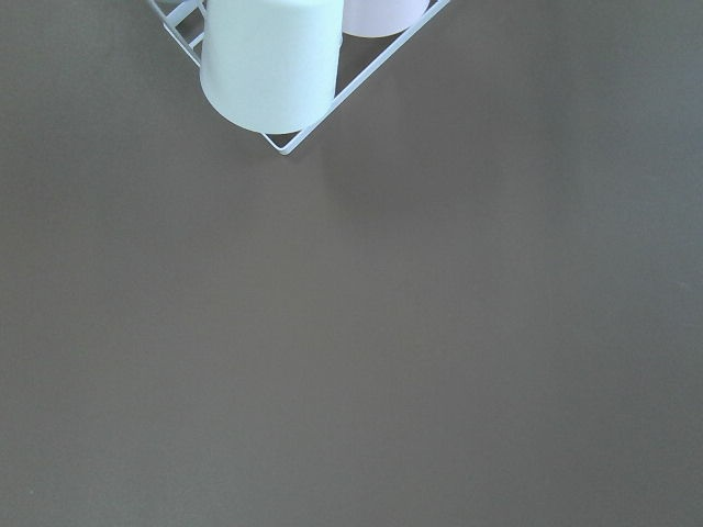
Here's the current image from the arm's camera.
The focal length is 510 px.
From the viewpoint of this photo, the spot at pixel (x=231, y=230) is 376 mm away.
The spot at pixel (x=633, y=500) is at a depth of 356 mm.
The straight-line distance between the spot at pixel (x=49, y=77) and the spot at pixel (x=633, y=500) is 527 mm.
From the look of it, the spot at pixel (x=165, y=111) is 381 mm from the camera.
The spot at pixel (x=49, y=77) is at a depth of 387 mm.
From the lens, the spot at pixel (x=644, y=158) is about 362 mm away.
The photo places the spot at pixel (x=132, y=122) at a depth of 383 mm.
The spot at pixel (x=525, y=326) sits 363 mm from the camera.
